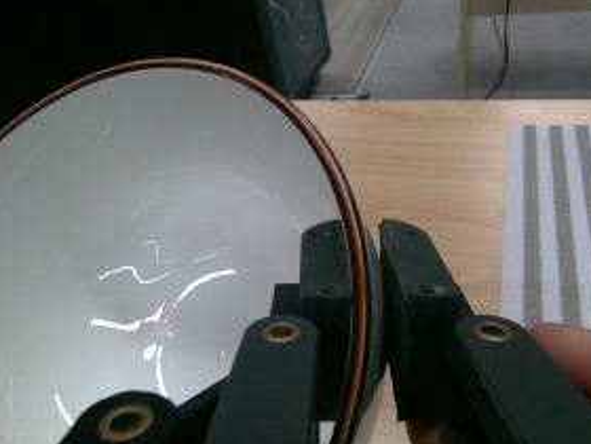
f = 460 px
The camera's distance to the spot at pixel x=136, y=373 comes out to 17.1 cm.
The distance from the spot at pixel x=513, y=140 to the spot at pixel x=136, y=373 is 39.0 cm.
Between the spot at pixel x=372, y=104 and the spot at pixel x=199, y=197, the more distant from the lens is the spot at pixel x=372, y=104.
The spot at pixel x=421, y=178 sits 41.1 cm from the camera.
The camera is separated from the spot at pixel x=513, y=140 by 42.4 cm.
